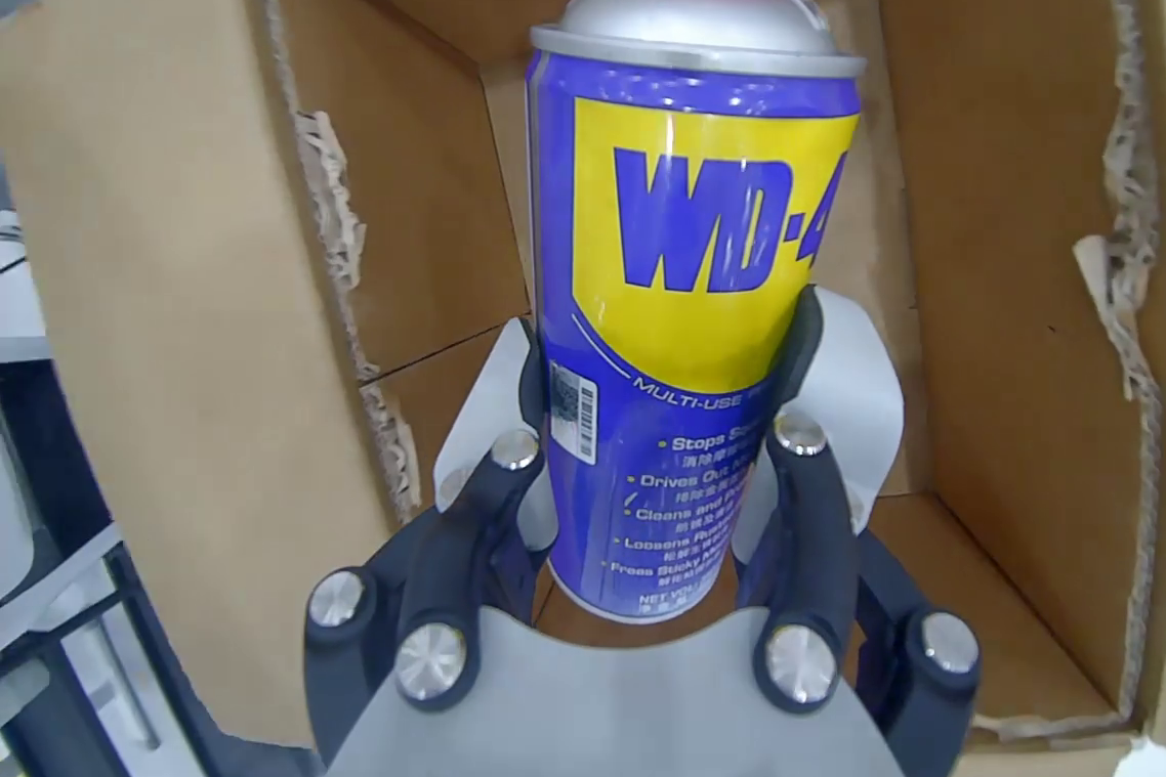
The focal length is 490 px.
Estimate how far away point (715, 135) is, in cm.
7.3
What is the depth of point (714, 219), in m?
0.080
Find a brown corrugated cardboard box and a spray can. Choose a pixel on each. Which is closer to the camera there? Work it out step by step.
Brown corrugated cardboard box: at (261, 128), depth ≈ 14.1 cm
Spray can: at (694, 109), depth ≈ 7.2 cm
Compare the depths: 7.2 < 14.1
Closer: spray can
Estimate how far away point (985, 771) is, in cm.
14.5
